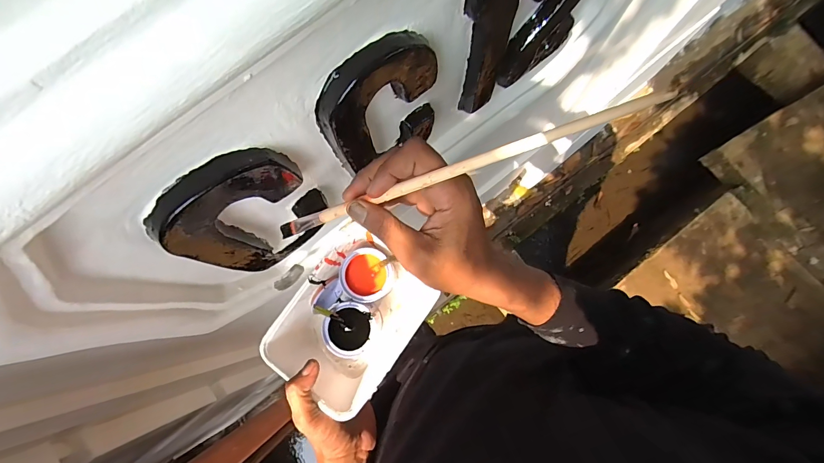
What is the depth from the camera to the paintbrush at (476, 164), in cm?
26.0
